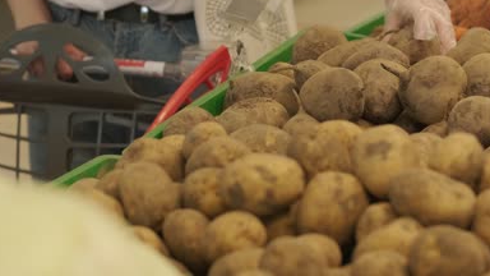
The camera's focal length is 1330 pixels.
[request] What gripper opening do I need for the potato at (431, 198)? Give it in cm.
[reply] ~6 cm
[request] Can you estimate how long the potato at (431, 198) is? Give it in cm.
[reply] ~10 cm
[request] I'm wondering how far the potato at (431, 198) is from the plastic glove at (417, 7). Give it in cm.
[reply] ~71 cm
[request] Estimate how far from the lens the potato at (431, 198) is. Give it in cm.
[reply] ~155 cm
